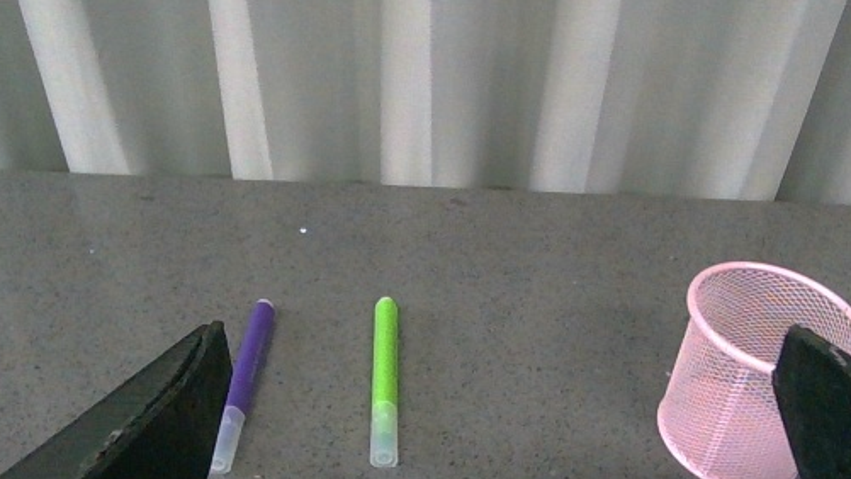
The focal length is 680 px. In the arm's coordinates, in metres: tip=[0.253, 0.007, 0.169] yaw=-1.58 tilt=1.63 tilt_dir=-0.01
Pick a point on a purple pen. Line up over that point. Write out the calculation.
Purple pen: at (248, 377)
Where the gripper would land: below the picture
Offset right in the picture: about -0.120 m
Offset up in the picture: about 0.256 m
Picture right, in the arm's axes = (cos(yaw), sin(yaw)) = (cos(-1.58), sin(-1.58)) = (-0.009, -1.000)
Picture up, in the arm's axes = (-sin(yaw), cos(yaw)) = (1.000, -0.009)
Move = offset right * picture right + offset up * picture up = -0.120 * (-0.009, -1.000) + 0.256 * (1.000, -0.009) = (0.257, 0.118) m
Target = tip + move = (0.253, 0.007) + (0.257, 0.118) = (0.510, 0.125) m
Distance to move = sqrt(0.257^2 + 0.118^2) = 0.283 m
Lined up before the move (within 0.02 m)? 0.283 >= 0.02, so no
